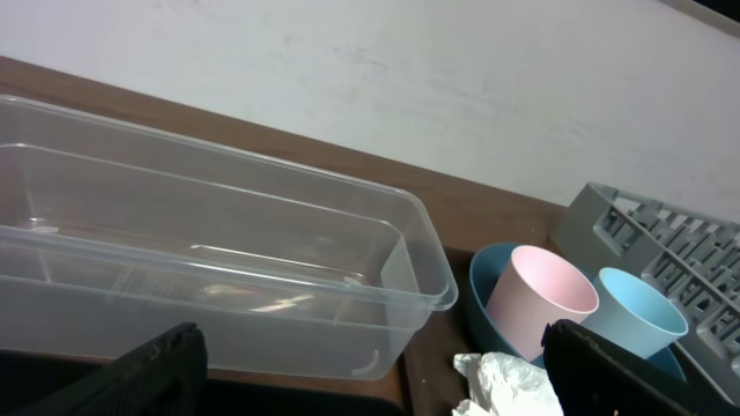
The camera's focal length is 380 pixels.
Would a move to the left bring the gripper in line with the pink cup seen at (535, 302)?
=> no
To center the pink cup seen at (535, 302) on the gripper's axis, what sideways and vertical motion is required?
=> right: 12.3 cm, down: 11.4 cm
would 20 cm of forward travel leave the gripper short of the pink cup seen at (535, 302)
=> no
